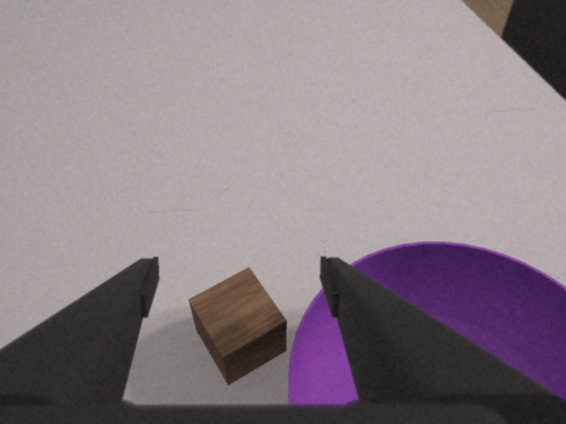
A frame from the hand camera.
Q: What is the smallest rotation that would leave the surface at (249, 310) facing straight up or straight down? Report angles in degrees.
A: 0°
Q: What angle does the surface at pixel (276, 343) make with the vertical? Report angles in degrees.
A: 0°
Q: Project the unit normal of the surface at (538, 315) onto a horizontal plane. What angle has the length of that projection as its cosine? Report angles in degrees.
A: 20°
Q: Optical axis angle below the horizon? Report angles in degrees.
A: 54°
